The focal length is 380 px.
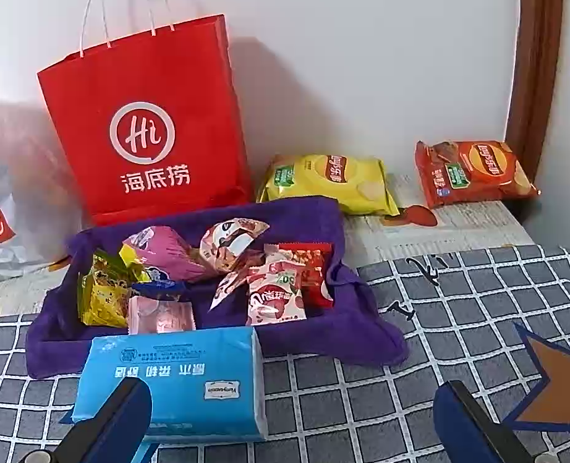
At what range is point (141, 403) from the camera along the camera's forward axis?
3.89 inches

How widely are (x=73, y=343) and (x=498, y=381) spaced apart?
16.25 inches

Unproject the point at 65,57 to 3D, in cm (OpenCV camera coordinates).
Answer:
(-32.1, -26.8, 45.4)

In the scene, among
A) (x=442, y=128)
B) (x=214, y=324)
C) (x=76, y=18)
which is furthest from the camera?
(x=442, y=128)

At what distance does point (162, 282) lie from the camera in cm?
38.3

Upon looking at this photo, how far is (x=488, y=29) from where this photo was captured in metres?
0.488

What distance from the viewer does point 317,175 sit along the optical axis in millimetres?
527

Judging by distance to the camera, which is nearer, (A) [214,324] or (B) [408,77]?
(A) [214,324]

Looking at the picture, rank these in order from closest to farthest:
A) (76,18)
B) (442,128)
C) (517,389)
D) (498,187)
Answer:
(517,389)
(76,18)
(498,187)
(442,128)

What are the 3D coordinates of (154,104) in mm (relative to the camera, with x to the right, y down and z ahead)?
(-151, -152, 413)

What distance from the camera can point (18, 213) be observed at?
1.391 ft

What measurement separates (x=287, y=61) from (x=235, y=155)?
175 mm

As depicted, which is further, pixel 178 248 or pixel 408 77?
pixel 408 77

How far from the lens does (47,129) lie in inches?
19.76

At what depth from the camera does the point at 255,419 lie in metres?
0.246

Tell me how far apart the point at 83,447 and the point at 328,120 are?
55.9cm

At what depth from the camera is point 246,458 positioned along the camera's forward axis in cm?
26.7

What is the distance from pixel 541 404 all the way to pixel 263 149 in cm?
50.2

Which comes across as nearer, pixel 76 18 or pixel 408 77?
pixel 76 18

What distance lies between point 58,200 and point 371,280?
17.04 inches

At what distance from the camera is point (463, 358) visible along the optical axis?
0.316 m

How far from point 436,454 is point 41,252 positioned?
0.551 meters

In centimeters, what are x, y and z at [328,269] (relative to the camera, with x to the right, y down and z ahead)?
(4.6, 4.0, 39.7)
